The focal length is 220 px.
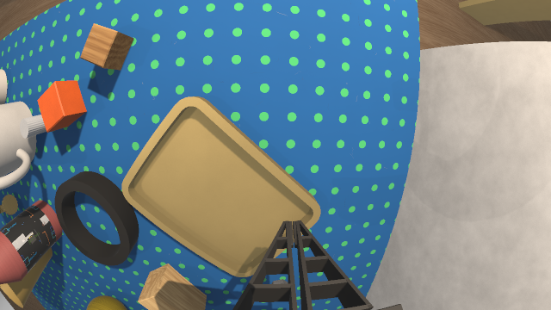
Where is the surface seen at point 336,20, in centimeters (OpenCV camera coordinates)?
(4.9, -10.9, 14.8)

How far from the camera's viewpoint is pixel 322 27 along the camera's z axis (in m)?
0.149

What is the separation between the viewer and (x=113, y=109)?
14.4 cm

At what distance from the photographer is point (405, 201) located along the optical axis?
0.430 m

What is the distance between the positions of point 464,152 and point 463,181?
0.048 m

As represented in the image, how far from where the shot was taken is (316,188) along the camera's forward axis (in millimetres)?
187

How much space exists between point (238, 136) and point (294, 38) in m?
0.086

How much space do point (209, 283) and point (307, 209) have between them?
0.460 feet

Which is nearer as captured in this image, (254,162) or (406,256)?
(254,162)

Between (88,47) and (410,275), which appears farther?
(410,275)

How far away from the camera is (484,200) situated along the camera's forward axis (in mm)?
223

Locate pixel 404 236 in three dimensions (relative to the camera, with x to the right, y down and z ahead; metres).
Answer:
(0.301, 0.190, 0.423)

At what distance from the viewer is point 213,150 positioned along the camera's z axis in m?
0.163

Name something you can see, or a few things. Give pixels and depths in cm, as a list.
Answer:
- cube [106,47]: 10.6 cm
- cap [34,127]: 11.1 cm
- block [170,292]: 16.6 cm
- tray [215,189]: 17.2 cm

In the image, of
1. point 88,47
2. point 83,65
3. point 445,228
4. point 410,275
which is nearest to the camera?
point 88,47

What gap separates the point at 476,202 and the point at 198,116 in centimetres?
40.5

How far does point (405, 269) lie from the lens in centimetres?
39.7

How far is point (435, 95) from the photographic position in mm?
332
